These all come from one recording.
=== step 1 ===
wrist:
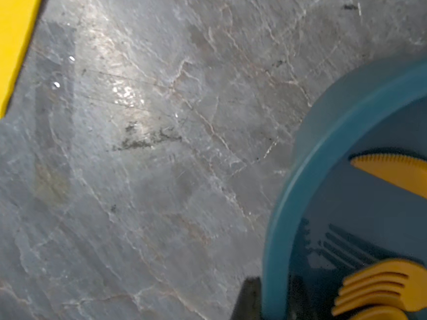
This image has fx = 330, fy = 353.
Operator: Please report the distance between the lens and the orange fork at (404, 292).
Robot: 0.136 metres
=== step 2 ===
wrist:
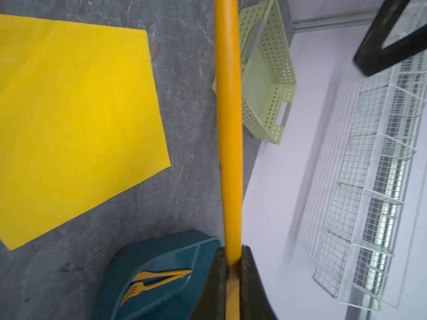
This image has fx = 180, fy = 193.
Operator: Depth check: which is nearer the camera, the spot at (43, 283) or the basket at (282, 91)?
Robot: the spot at (43, 283)
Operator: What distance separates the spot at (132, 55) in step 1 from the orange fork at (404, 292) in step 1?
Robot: 0.151 metres
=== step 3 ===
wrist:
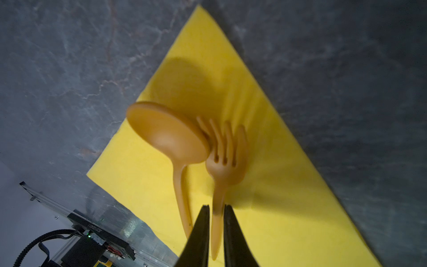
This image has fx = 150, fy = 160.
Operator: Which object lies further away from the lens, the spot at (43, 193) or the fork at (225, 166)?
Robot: the spot at (43, 193)
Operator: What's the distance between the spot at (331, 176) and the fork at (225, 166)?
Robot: 0.048 metres
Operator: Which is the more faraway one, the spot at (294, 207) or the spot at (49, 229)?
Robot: the spot at (49, 229)
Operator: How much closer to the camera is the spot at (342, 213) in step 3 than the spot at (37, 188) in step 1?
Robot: 0.118 metres
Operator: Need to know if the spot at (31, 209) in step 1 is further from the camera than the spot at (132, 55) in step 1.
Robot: yes
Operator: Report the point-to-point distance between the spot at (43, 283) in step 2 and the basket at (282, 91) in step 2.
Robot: 0.649 metres
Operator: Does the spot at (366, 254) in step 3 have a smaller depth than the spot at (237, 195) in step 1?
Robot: yes
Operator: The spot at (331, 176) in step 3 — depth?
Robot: 0.066 metres
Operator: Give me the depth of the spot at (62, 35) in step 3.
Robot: 0.081 metres
